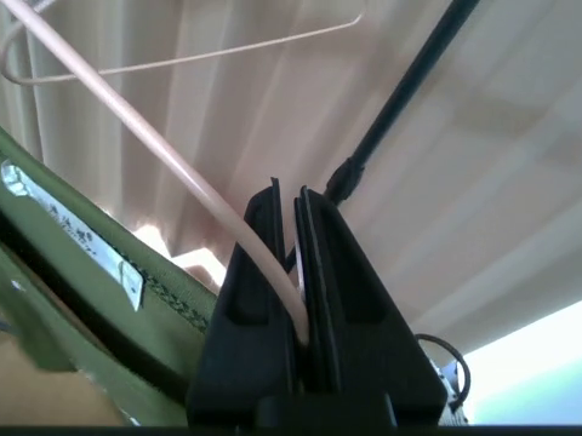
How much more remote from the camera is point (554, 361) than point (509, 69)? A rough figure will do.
11 inches.
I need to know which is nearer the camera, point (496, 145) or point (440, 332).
Point (496, 145).
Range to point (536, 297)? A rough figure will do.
38 inches.
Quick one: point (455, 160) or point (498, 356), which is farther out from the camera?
Point (498, 356).
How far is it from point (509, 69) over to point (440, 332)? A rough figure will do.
30 inches.
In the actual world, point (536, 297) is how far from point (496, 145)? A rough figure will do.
16 inches.
